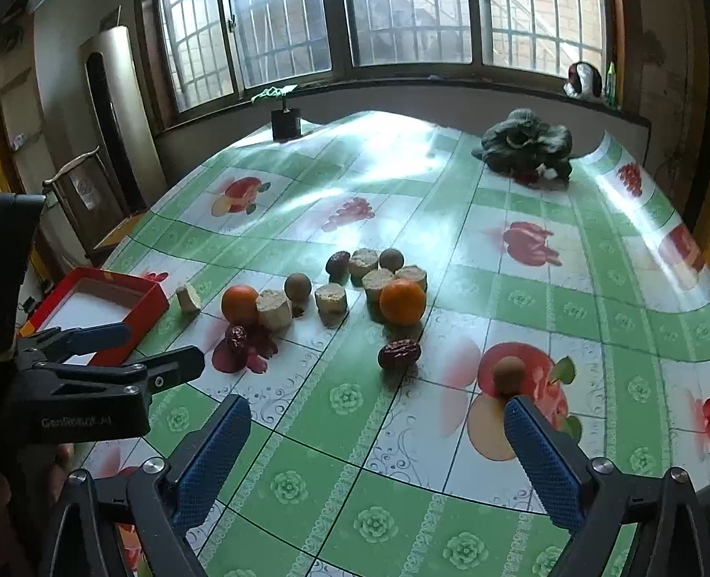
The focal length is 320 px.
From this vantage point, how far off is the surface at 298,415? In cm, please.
roughly 18.7 cm
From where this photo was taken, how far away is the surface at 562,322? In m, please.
roughly 0.212 m
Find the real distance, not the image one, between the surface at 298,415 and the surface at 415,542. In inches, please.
roughly 4.2 in
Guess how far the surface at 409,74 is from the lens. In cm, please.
roughly 117.6 cm
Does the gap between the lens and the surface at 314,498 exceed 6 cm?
yes
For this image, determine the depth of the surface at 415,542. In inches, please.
roughly 4.7 in
